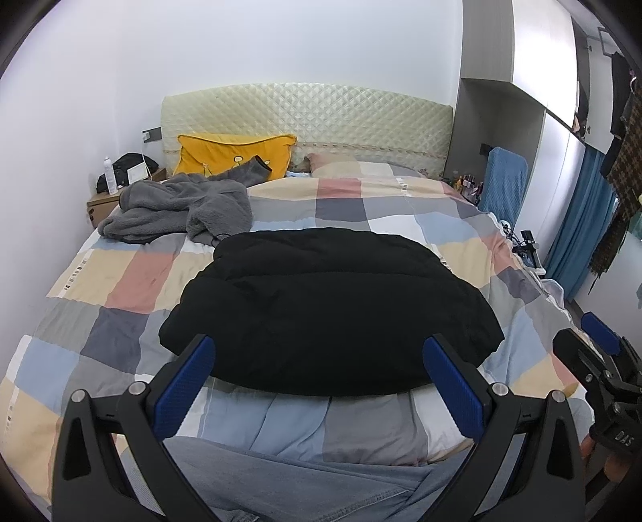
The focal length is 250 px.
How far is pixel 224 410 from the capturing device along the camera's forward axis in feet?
1.024

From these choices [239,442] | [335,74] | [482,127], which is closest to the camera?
[239,442]

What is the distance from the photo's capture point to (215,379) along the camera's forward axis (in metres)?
0.353

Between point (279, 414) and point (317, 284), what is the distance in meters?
0.206

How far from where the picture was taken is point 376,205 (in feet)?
2.958

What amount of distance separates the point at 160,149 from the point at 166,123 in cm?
23.6

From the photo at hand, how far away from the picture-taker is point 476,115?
1.155 metres

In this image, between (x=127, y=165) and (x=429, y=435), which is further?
(x=127, y=165)

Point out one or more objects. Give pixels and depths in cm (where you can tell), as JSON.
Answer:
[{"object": "checked bed cover", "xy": [120, 281], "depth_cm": 51.6}, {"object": "black padded jacket", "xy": [329, 305], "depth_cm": 32.5}, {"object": "nightstand", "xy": [108, 201]}, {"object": "quilted headboard", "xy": [305, 117], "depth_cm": 116.3}, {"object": "crumpled grey fleece garment", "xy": [181, 209], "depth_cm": 73.1}, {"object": "blue chair", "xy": [504, 181], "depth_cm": 100.4}]

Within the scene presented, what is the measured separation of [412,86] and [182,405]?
1.659 m

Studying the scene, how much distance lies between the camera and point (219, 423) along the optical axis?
0.293 m

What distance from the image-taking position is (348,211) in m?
0.874

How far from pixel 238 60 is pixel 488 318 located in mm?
1580

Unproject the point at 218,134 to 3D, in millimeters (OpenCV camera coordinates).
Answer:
(-542, -704, 1130)

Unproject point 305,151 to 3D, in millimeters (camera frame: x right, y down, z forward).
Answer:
(-70, -620, 1264)

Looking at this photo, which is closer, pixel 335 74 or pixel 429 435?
pixel 429 435

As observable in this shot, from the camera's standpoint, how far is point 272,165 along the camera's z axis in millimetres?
1102

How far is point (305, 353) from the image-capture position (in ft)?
0.947
